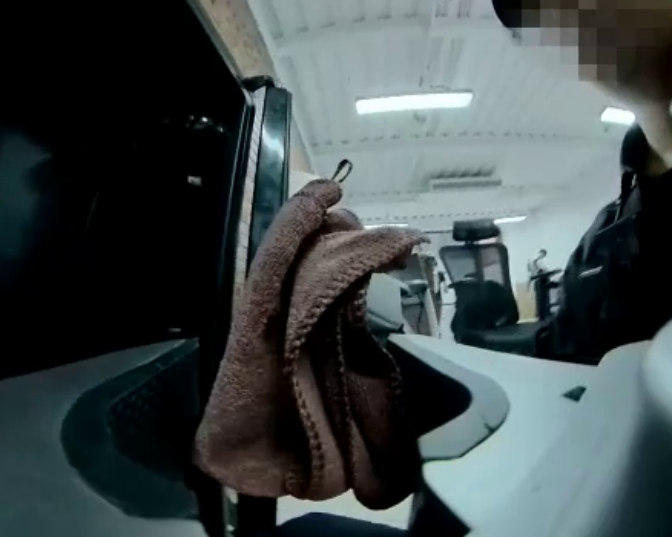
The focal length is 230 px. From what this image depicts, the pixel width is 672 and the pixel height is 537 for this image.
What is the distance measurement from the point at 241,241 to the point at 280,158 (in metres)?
0.125

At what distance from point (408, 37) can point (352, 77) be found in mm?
661

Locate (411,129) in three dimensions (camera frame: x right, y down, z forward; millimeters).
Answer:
(1022, -1707, 2575)

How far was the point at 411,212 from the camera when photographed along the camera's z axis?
3713mm

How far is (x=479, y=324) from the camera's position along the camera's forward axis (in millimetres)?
1403

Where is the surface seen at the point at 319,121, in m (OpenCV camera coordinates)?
(-0.151, -1.723, 2.383)

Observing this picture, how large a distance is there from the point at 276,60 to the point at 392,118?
1505 mm

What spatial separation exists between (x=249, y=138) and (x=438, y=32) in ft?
7.670

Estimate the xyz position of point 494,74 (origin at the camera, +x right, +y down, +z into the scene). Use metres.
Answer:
(1.801, -1.918, 1.723)

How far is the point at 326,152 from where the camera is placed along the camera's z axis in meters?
2.856

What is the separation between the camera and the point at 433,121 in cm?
244.5

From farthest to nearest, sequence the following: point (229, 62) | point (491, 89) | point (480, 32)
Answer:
1. point (491, 89)
2. point (480, 32)
3. point (229, 62)

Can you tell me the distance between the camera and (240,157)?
270 millimetres

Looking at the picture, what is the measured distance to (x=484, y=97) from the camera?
204.0cm

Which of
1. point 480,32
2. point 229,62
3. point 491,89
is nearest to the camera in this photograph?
point 229,62

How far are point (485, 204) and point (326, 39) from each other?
3.666 metres

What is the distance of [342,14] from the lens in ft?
3.818

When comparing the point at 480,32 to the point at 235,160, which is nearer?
the point at 235,160

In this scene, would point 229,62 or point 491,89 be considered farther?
point 491,89

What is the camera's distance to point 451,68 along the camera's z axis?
1.692 meters

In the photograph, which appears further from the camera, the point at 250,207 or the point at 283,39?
the point at 283,39

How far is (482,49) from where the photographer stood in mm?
1455

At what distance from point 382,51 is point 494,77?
133.3 centimetres
